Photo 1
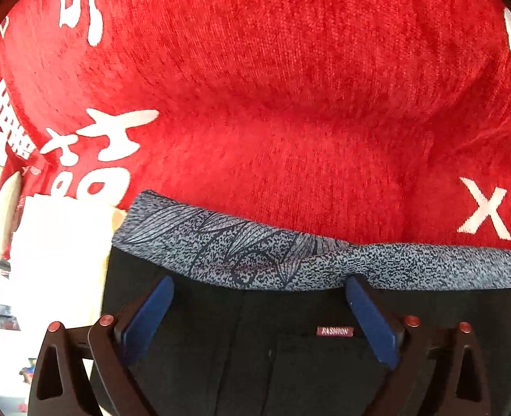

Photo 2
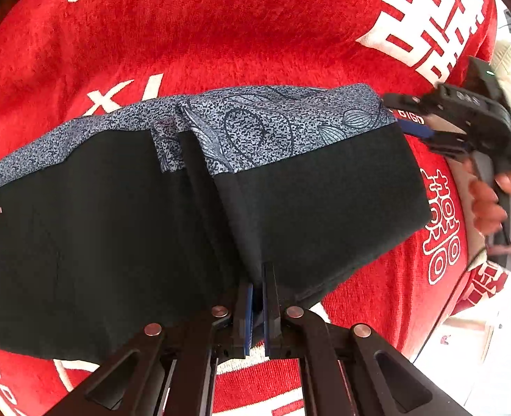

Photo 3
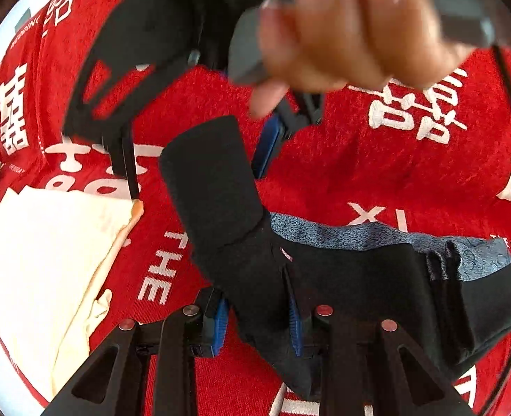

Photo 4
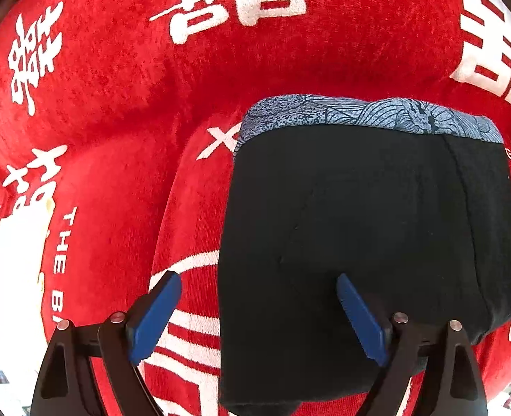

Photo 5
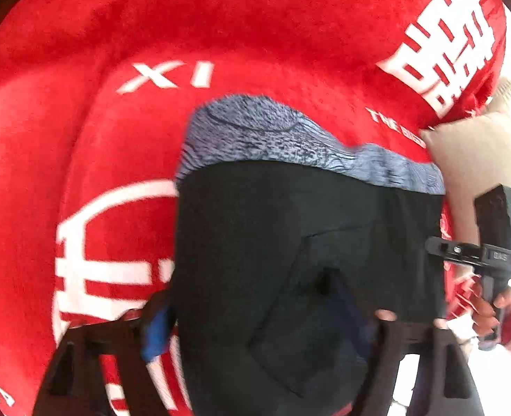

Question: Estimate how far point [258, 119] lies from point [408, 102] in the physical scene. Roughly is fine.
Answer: Looks like 453 millimeters.

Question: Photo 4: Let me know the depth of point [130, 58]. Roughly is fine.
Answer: It's 179 millimeters away.

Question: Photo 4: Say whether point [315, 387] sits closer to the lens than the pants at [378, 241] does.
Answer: Yes

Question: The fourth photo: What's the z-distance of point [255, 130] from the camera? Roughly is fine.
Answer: Around 144 millimeters.

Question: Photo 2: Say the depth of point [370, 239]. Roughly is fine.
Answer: Close to 144 millimeters.

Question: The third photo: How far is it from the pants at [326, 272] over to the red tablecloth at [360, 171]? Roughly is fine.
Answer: About 162 millimeters, straight-line.

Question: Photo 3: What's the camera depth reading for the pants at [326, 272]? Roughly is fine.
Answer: The pants at [326, 272] sits about 213 millimeters away.

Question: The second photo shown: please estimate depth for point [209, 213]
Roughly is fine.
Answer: Estimated at 133 millimeters.

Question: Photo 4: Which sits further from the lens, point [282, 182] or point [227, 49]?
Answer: I think point [227, 49].

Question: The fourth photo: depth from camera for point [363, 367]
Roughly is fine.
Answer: Around 81 millimeters.

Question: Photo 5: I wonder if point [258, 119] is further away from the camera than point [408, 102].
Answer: No

